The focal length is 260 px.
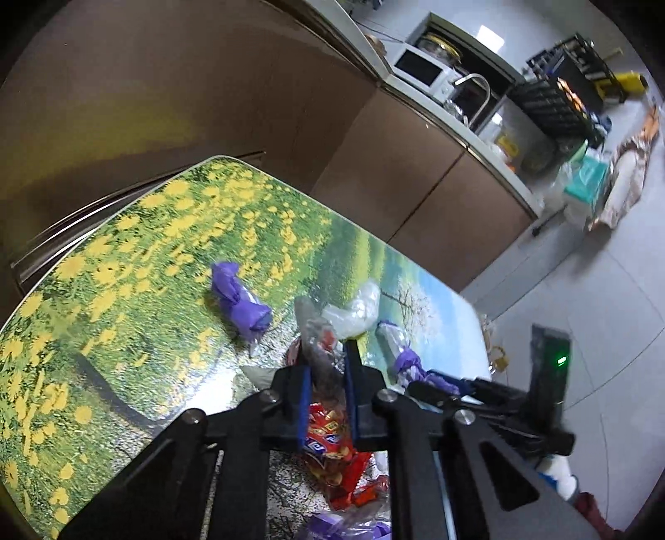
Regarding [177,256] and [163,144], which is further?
[163,144]

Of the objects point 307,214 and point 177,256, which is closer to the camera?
point 177,256

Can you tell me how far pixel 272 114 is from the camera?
453mm

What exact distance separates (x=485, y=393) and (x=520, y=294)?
959 millimetres

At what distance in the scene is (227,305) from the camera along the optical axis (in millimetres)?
193

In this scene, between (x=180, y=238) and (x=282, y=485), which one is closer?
(x=282, y=485)

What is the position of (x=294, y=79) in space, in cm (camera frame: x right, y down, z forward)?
(-7.1, -41.4, 40.5)

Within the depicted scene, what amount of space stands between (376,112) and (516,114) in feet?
3.334

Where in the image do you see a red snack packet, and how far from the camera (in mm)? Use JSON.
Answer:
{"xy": [332, 448], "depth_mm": 130}

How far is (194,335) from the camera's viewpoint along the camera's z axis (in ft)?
0.593

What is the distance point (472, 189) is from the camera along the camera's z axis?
924 mm

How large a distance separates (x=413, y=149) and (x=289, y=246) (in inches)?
35.58

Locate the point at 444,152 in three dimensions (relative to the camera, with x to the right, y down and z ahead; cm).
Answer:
(48.1, -53.0, 89.4)

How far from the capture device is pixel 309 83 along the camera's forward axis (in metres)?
0.459

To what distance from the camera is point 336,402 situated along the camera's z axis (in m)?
0.114

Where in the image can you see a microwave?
(424, 68)

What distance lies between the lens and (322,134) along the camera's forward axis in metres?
0.786

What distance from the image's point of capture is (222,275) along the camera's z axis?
7.47 inches

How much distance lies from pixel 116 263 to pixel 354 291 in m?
0.270
